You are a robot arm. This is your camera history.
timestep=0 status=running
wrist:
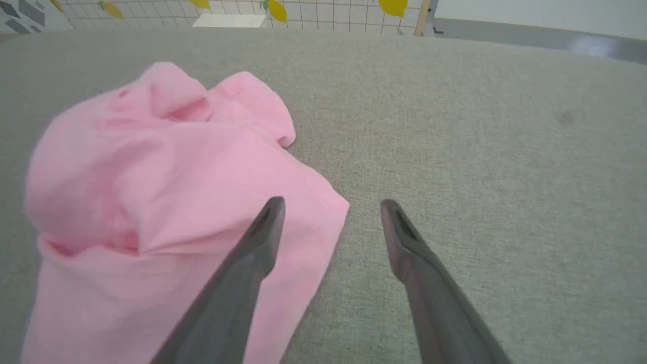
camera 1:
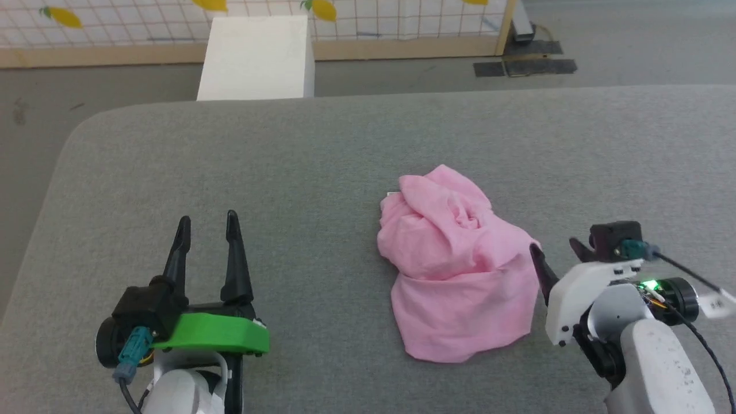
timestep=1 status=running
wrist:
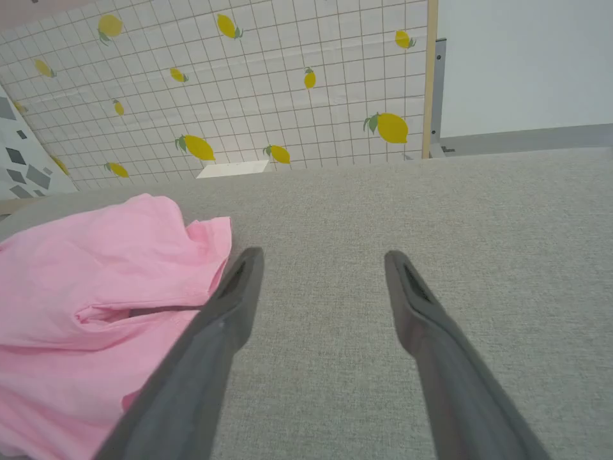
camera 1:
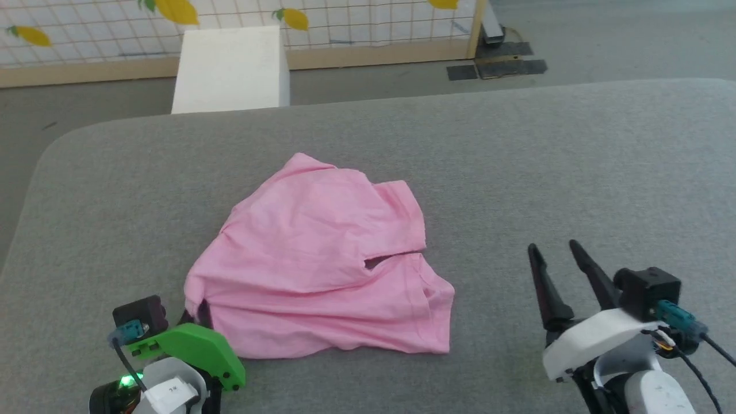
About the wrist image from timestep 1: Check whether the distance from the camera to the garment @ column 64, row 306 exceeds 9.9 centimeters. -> Yes
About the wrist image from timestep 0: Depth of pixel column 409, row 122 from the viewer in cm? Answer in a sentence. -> From the lens, pixel column 409, row 122 is about 20.7 centimeters away.
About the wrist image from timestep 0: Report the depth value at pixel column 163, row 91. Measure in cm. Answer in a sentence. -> Pixel column 163, row 91 is at a depth of 16.6 centimeters.
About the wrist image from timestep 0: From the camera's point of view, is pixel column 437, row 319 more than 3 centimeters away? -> Yes
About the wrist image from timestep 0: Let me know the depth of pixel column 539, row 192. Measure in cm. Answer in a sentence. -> The camera is separated from pixel column 539, row 192 by 16.9 centimeters.
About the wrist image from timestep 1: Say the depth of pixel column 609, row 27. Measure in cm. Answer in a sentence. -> From where the picture was taken, pixel column 609, row 27 is about 75.3 centimeters away.
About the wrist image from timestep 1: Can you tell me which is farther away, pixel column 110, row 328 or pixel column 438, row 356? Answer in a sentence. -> Of pixel column 110, row 328 and pixel column 438, row 356, the more remote from the camera is pixel column 110, row 328.
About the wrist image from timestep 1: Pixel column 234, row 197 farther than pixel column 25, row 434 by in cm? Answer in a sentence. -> The depth of pixel column 234, row 197 exceeds that of pixel column 25, row 434 by 20.4 centimeters.
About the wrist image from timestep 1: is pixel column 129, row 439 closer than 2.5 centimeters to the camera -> No
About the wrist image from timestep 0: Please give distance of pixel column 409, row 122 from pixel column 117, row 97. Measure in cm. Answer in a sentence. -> The actual distance between pixel column 409, row 122 and pixel column 117, row 97 is close to 20.7 centimeters.
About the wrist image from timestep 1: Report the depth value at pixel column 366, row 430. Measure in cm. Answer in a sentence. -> In camera coordinates, pixel column 366, row 430 has a depth of 17.0 centimeters.
